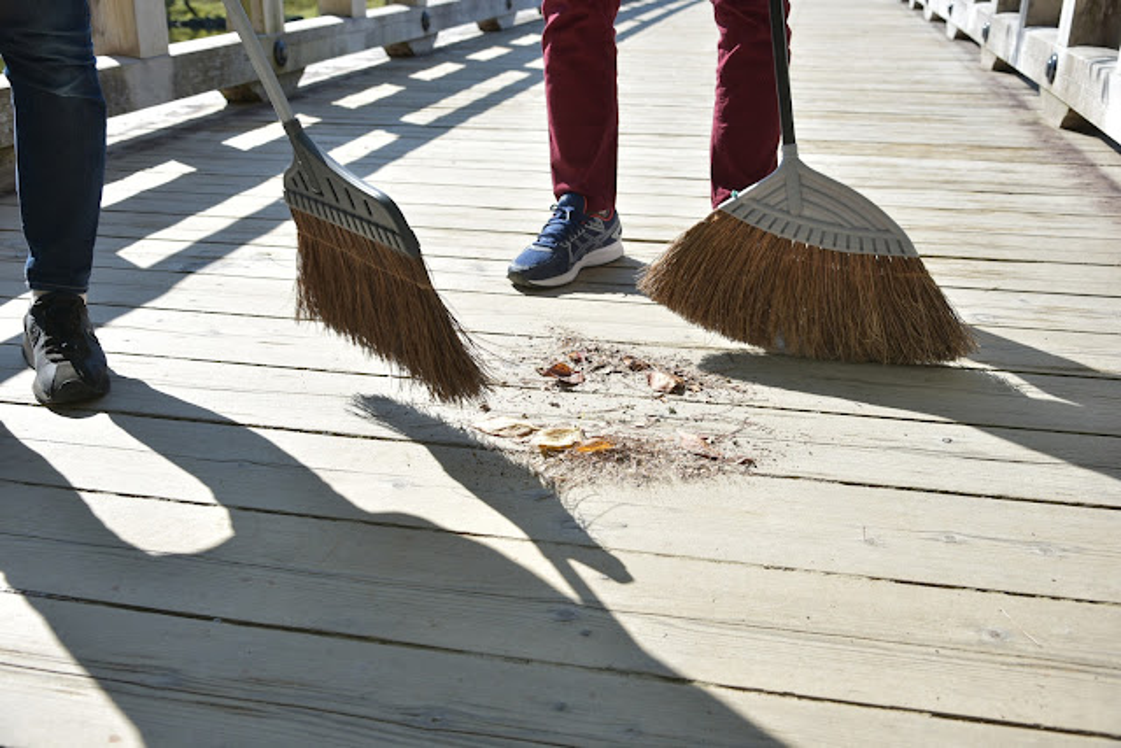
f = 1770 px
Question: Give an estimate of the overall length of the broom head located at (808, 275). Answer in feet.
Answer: about 1.7 feet

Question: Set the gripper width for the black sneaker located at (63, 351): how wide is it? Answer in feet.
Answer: about 0.4 feet

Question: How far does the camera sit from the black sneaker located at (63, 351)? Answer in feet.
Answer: about 9.2 feet

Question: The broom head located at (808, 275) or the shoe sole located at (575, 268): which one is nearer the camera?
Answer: the broom head

